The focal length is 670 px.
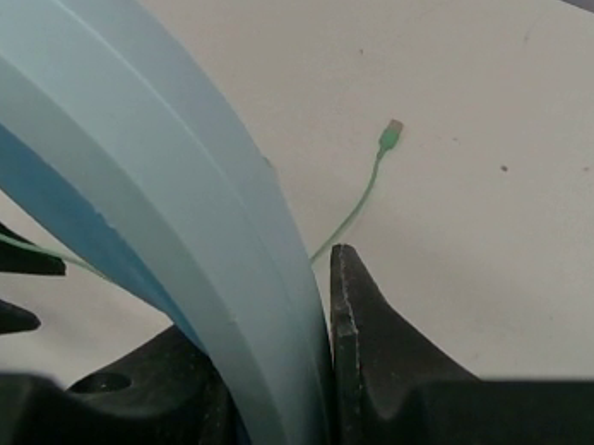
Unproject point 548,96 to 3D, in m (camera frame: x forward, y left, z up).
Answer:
(0.644, -0.250, 0.125)

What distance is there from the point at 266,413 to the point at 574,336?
20.19 inches

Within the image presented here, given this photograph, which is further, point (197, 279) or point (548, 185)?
point (548, 185)

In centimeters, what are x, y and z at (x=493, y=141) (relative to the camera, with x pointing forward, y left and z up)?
(63.4, -19.0, 7.9)

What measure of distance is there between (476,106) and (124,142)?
24.79 inches

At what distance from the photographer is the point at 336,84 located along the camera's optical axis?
702 millimetres

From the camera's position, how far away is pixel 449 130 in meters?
0.649

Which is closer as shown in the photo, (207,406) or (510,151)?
(207,406)

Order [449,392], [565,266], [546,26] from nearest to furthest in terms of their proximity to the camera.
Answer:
[449,392] → [565,266] → [546,26]

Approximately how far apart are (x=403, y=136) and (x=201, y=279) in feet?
1.977

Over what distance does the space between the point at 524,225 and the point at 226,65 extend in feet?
1.204

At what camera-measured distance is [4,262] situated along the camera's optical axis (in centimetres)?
49.0

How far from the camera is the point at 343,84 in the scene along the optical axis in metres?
0.700

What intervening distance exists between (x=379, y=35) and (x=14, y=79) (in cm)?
69.7

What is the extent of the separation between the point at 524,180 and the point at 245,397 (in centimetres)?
57.4

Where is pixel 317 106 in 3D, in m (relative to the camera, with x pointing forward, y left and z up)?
(0.693, -0.022, 0.121)

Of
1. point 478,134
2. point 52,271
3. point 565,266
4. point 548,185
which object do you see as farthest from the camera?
point 478,134

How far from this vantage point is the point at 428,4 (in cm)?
73.1

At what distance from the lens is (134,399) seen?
0.237 feet

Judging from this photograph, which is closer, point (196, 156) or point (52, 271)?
point (196, 156)

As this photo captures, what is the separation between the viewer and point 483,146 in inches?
24.92

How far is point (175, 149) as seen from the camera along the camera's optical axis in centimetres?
7.1

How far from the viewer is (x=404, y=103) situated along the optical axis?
0.673m
